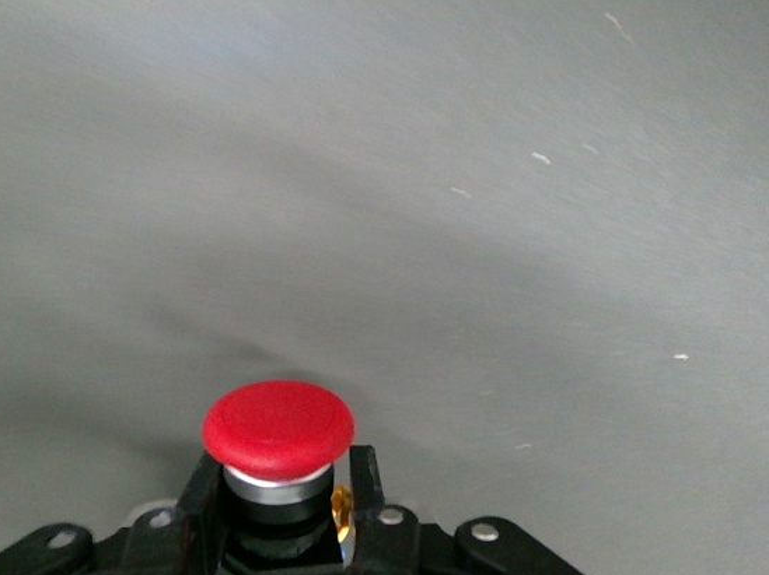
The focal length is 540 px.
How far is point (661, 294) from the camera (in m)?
0.174
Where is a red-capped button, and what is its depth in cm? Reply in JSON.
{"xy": [275, 430], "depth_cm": 12.8}
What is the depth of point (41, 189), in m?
0.158
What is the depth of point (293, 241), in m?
0.165
